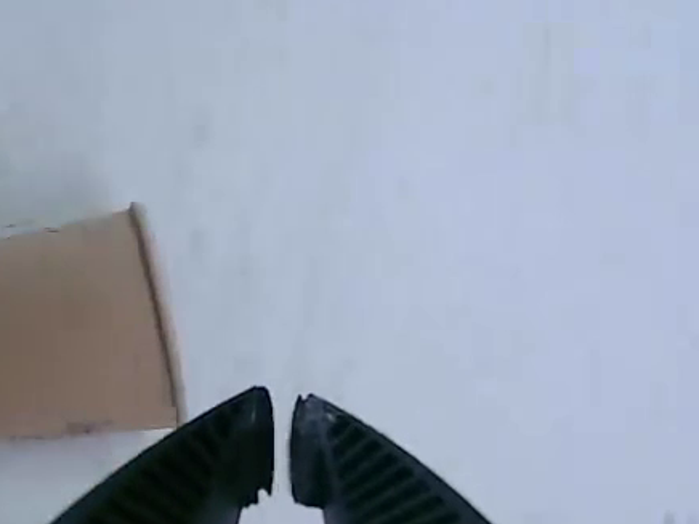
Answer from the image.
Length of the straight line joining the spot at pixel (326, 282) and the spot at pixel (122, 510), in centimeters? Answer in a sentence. The distance from the spot at pixel (326, 282) to the spot at pixel (122, 510) is 19.3 centimeters.
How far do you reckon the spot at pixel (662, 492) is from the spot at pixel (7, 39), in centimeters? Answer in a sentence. Taking depth into account, the spot at pixel (662, 492) and the spot at pixel (7, 39) are 32.8 centimeters apart.
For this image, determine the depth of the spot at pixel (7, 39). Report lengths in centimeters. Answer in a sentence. From where the picture was taken, the spot at pixel (7, 39) is about 25.4 centimeters away.
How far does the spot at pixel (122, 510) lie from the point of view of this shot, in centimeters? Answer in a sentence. The photo places the spot at pixel (122, 510) at a depth of 9.6 centimeters.
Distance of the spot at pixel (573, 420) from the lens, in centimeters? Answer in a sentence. The scene depth at the spot at pixel (573, 420) is 32.0 centimeters.
